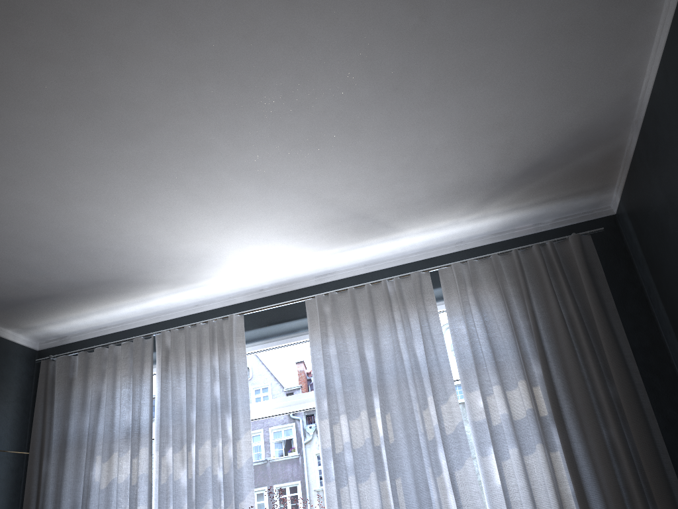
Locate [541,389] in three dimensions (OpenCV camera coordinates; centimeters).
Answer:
(113, 70, 326)

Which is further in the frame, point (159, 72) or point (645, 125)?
point (645, 125)

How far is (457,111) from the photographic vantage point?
2733 mm

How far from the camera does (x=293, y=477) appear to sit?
3834mm

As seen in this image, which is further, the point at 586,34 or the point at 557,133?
the point at 557,133

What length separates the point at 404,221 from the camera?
11.8 ft

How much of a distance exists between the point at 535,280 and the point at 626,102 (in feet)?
3.73

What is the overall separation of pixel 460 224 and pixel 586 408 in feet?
4.26

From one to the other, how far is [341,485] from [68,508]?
182 cm

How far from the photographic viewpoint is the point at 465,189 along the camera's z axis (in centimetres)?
335

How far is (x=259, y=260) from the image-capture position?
3800mm

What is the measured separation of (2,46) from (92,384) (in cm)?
259

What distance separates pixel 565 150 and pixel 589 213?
803 millimetres

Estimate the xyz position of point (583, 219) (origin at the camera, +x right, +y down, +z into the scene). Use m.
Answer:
(1.57, -0.28, 3.76)

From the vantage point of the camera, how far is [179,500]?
139 inches

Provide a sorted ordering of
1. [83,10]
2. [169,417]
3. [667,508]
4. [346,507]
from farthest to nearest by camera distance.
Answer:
[169,417] > [346,507] > [667,508] > [83,10]

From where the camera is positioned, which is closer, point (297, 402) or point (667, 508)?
point (667, 508)

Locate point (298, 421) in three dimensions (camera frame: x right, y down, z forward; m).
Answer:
(-0.28, 1.06, 3.98)

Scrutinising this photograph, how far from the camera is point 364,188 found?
321 cm

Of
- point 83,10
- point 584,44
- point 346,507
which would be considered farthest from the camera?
point 346,507

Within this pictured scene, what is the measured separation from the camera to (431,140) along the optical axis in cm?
291

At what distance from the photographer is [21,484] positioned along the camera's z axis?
13.5 ft

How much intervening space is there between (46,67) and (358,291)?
7.28 ft
